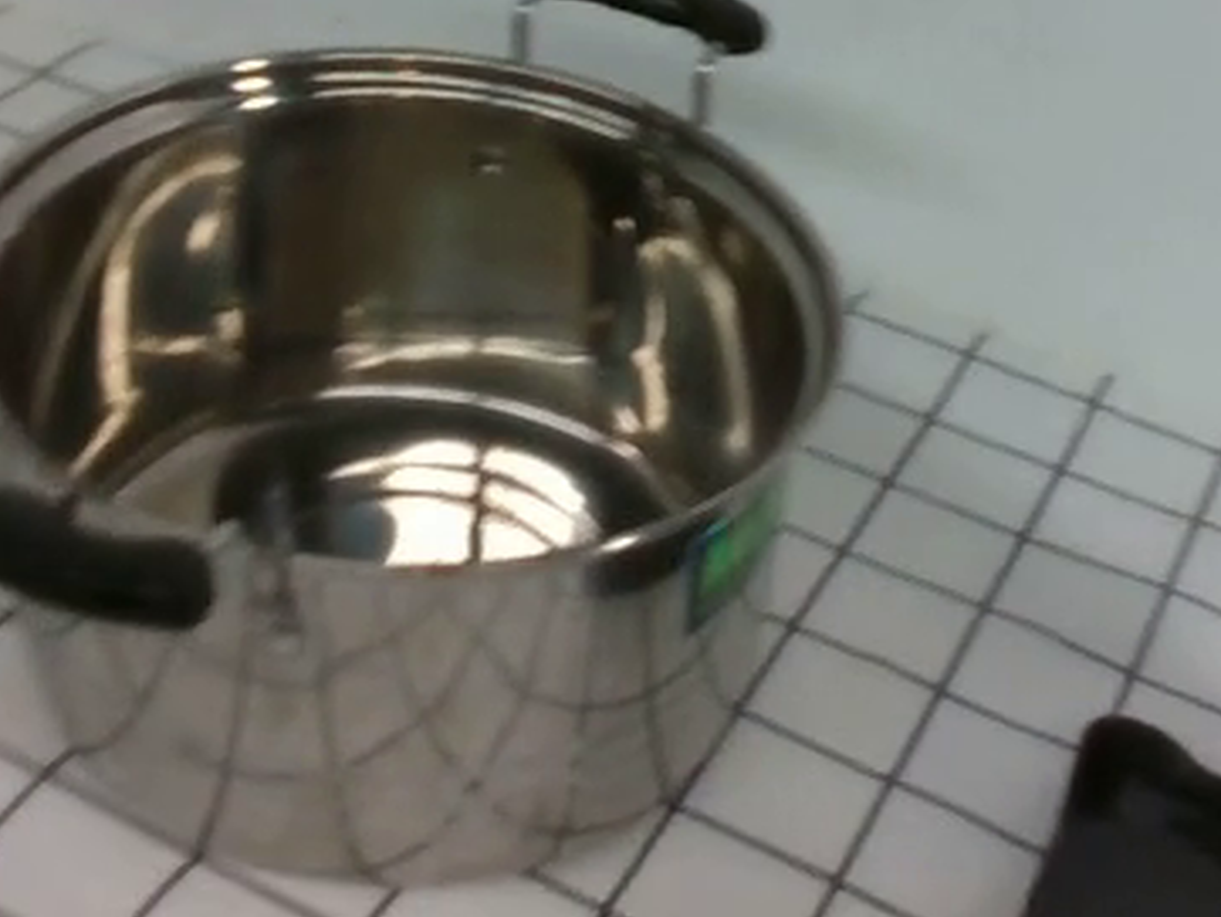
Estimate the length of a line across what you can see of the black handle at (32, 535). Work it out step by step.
Real size ≈ 1.7 cm
Endpoints: (11, 586), (47, 502)
Size in pixels = sqrt((47 - 11)^2 + (586 - 502)^2) = 91 px
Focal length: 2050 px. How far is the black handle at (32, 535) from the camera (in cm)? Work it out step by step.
Distance = focal length * real size / size in pixels = 2050 * 1.7 / 91 = 38.3 cm
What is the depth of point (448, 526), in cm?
63.4
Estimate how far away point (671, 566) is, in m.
0.486
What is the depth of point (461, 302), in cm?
65.9
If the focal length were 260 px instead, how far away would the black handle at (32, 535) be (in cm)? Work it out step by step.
Distance = focal length * real size / size in pixels = 260 * 1.7 / 91 = 4.9 cm
